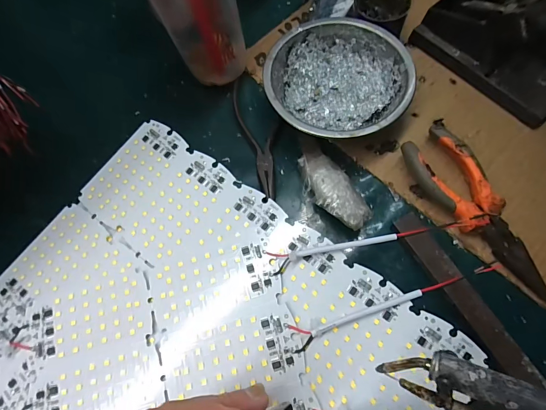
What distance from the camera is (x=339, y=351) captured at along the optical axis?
8.52 inches

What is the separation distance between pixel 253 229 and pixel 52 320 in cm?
15.3

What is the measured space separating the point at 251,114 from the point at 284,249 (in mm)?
156

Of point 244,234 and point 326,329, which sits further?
point 244,234

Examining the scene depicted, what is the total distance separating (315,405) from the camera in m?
0.205

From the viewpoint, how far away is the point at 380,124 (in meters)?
0.276

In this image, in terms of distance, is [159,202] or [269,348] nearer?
[269,348]

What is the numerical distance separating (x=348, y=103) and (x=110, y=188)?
220 millimetres

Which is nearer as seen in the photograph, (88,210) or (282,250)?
(282,250)

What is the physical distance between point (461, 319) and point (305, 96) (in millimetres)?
229

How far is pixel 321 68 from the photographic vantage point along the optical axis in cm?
33.0

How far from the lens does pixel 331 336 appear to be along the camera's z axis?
0.220 m

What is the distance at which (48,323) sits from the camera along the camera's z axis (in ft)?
0.777

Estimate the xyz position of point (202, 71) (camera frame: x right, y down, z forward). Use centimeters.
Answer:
(-6.9, -13.1, 33.4)

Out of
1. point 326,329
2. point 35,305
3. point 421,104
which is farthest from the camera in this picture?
point 421,104

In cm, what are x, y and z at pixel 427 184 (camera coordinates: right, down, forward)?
(12.7, -1.7, 28.0)

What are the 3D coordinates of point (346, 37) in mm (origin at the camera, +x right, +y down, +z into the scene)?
(70, -160, 325)

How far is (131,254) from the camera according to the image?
9.87 inches

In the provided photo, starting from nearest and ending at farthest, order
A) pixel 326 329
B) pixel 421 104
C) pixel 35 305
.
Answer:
pixel 326 329
pixel 35 305
pixel 421 104

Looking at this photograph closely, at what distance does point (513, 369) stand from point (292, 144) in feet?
0.788

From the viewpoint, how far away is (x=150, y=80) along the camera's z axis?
1.177ft

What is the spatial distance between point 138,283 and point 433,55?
345mm

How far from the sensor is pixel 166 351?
0.224 meters
